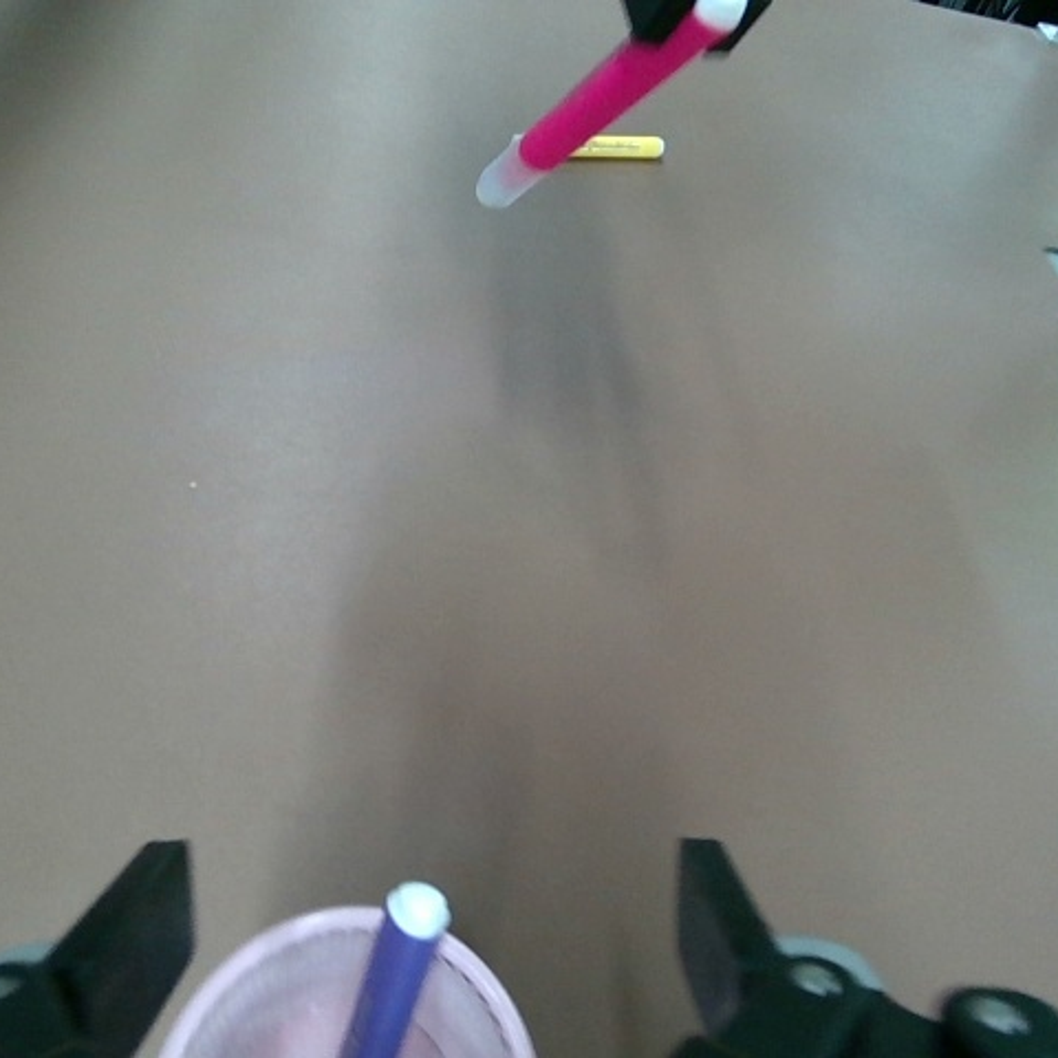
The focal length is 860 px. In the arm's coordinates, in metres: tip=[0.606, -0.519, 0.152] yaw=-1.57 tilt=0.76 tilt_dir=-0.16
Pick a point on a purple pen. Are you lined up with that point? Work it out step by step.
Purple pen: at (397, 979)
Spot straight below the gripper: (429, 882)
Error right in the picture ≈ -0.005 m
Error up in the picture ≈ -0.016 m
Picture right, in the arm's axes = (cos(yaw), sin(yaw)) = (cos(-1.57), sin(-1.57)) = (0.001, -1.000)
Picture up, in the arm's axes = (-sin(yaw), cos(yaw)) = (1.000, 0.001)
Move = error right × picture right + error up × picture up = -0.005 × (0.001, -1.000) + (-0.016) × (1.000, 0.001) = (-0.016, 0.005) m
New position = tip + move = (0.606, -0.519) + (-0.016, 0.005) = (0.590, -0.514) m
Distance to move = √((-0.016)² + 0.005²) = 0.017 m
Lined up (within 0.02 m)? 0.017 < 0.02, so yes
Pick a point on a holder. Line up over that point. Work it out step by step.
Holder: at (252, 1003)
Spot straight below the gripper: (429, 882)
Error right in the picture ≈ -0.040 m
Error up in the picture ≈ -0.011 m
Picture right, in the arm's axes = (cos(yaw), sin(yaw)) = (cos(-1.57), sin(-1.57)) = (0.001, -1.000)
Picture up, in the arm's axes = (-sin(yaw), cos(yaw)) = (1.000, 0.001)
Move = error right × picture right + error up × picture up = -0.040 × (0.001, -1.000) + (-0.011) × (1.000, 0.001) = (-0.011, 0.040) m
New position = tip + move = (0.606, -0.519) + (-0.011, 0.040) = (0.595, -0.479) m
Distance to move = √((-0.011)² + 0.040²) = 0.041 m
Lined up before the move (within 0.02 m)? 0.041 ≥ 0.02, so no
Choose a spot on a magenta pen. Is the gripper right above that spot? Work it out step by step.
Magenta pen: at (600, 106)
Spot straight below the gripper: (429, 882)
Error right in the picture ≈ 0.051 m
Error up in the picture ≈ 0.265 m
Picture right, in the arm's axes = (cos(yaw), sin(yaw)) = (cos(-1.57), sin(-1.57)) = (0.001, -1.000)
Picture up, in the arm's axes = (-sin(yaw), cos(yaw)) = (1.000, 0.001)
Move = error right × picture right + error up × picture up = 0.051 × (0.001, -1.000) + 0.265 × (1.000, 0.001) = (0.265, -0.051) m
New position = tip + move = (0.606, -0.519) + (0.265, -0.051) = (0.871, -0.570) m
Distance to move = √(0.265² + (-0.051)²) = 0.270 m
Lined up (within 0.02 m)? 0.270 ≥ 0.02, so no
